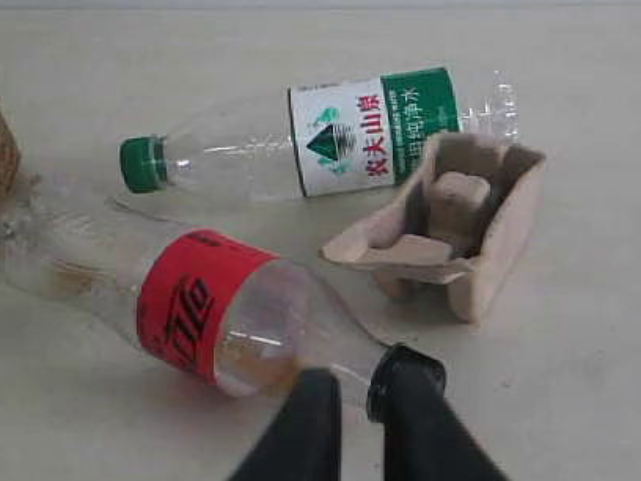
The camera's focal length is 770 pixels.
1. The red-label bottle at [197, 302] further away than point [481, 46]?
No.
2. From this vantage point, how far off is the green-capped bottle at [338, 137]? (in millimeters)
420 millimeters.
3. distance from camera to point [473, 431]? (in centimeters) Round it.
32 centimeters.
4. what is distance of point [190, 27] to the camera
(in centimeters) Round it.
69 centimeters.
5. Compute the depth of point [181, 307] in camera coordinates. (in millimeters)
323 millimeters.
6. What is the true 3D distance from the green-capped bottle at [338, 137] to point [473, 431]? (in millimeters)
177 millimeters.
